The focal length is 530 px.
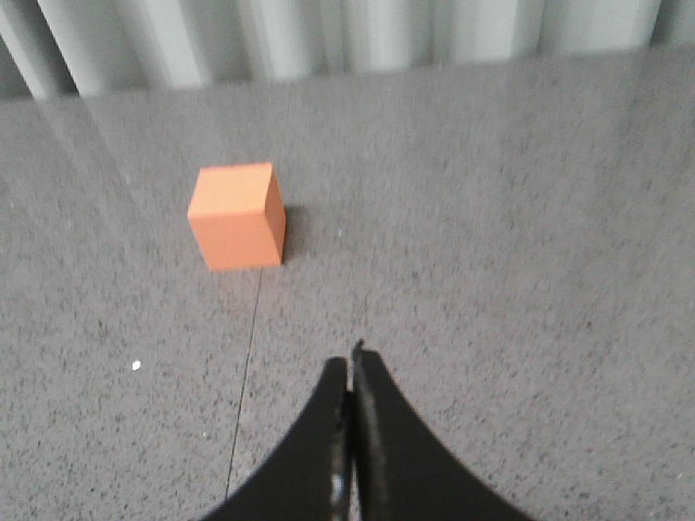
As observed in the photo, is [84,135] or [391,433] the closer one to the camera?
[391,433]

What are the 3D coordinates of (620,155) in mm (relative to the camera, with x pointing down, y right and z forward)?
(-86, 258, 503)

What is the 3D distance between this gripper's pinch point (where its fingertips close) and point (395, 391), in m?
0.02

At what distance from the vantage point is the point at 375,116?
0.59 metres

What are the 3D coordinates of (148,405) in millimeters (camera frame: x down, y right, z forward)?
(104, -130, 356)

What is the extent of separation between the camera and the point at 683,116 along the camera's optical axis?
539 millimetres

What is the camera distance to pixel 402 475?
70 millimetres

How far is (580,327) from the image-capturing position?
371 mm

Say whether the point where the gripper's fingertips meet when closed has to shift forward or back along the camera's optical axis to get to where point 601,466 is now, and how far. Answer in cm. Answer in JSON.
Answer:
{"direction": "forward", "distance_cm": 18.7}

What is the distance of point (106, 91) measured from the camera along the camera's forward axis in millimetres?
706

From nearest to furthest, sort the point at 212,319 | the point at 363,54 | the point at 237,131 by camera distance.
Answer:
the point at 212,319, the point at 237,131, the point at 363,54

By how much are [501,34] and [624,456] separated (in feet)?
1.66

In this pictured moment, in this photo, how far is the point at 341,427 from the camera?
85mm

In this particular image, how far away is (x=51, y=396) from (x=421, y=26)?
0.55m

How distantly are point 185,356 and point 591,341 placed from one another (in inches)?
11.04

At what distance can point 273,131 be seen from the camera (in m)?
0.59

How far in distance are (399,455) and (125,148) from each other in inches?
23.11

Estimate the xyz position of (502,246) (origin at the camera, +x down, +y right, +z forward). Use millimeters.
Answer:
(-1, 127, 431)

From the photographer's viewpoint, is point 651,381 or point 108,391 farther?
point 108,391

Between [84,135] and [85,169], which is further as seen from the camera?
[84,135]

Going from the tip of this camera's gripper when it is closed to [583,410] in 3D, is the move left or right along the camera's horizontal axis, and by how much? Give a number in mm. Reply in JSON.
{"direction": "right", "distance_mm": 143}

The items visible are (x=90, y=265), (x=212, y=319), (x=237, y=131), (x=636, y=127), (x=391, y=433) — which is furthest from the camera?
(x=237, y=131)

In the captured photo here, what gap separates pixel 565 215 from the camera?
45.2 centimetres

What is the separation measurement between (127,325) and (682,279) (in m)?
0.41

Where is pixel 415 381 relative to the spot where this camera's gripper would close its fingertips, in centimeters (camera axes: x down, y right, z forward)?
(5.6, 4.4, 23.5)

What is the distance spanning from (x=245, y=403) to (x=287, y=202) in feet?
0.68

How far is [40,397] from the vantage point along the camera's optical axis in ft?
1.21
